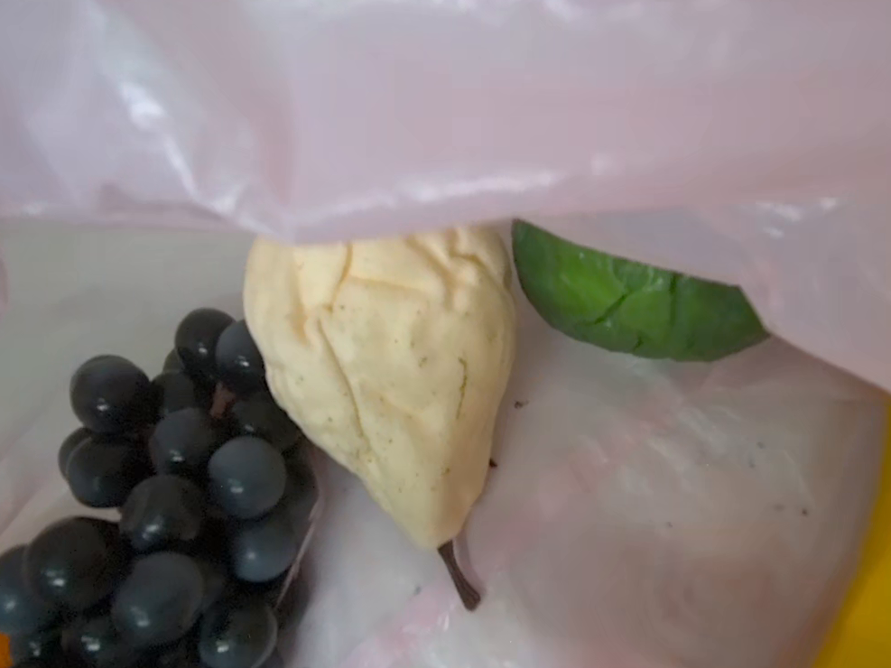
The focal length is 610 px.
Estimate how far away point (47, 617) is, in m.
0.133
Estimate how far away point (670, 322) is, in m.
0.131
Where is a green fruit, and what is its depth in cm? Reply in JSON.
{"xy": [621, 305], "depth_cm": 13.1}
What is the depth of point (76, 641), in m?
0.135
